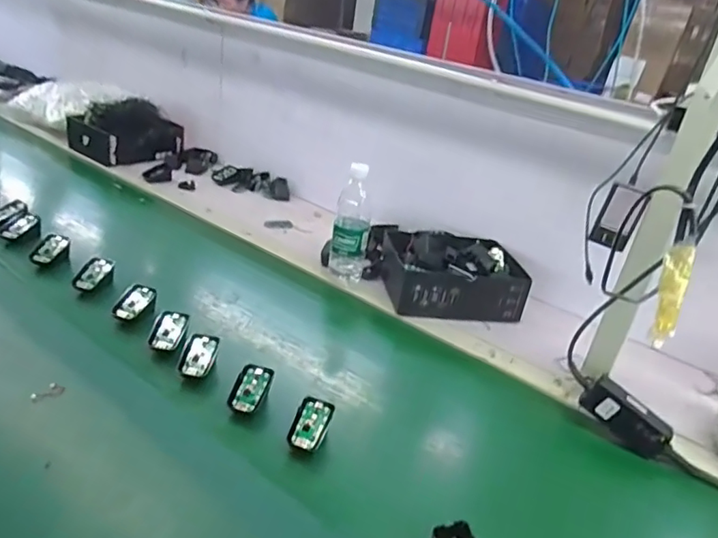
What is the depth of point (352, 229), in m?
0.972
